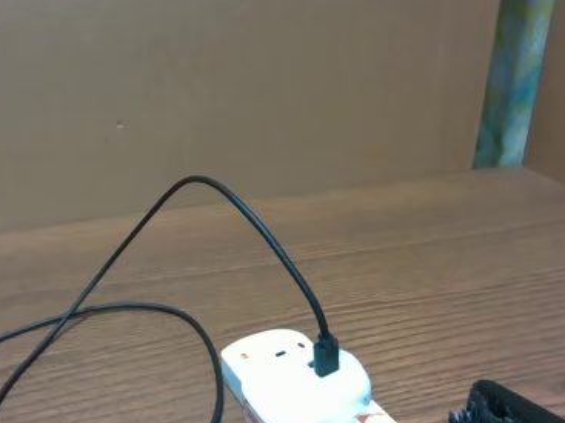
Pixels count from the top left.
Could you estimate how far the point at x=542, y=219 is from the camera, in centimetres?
56.8 cm.

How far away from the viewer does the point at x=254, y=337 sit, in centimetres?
35.0 cm.

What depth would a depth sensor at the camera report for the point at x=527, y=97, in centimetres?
69.3 cm.

